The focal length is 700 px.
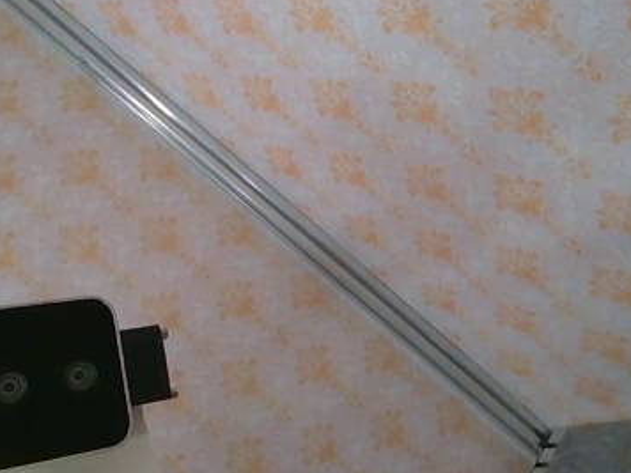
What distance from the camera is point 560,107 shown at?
21.57 inches

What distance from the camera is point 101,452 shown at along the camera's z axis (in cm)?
17.7

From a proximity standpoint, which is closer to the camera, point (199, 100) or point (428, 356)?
point (199, 100)

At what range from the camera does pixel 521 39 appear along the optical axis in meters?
0.527

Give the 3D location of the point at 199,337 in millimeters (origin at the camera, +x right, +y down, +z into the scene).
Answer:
(-136, 118, 799)

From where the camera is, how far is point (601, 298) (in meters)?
0.672

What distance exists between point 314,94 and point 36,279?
0.365 meters

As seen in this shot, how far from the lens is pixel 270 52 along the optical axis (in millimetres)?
689

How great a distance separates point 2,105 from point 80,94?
0.092 m

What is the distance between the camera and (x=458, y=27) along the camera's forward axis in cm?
55.0

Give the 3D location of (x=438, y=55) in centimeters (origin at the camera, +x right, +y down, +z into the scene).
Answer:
(9.7, -14.3, 57.9)

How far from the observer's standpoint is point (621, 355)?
71.4 cm

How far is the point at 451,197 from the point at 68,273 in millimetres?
425

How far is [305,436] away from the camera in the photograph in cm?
80.8

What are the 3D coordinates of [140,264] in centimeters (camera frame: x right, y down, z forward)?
(-20.5, 3.3, 80.1)

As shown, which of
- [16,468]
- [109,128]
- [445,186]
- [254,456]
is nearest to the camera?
[16,468]

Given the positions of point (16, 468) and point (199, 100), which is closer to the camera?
point (16, 468)

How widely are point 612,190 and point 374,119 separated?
0.716 feet

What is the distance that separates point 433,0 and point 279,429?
0.493 m

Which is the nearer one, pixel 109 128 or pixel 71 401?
pixel 71 401

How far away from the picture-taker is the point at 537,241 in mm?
667

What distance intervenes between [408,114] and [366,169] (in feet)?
0.347

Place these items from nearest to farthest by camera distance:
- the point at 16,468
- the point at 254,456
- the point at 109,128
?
the point at 16,468, the point at 254,456, the point at 109,128
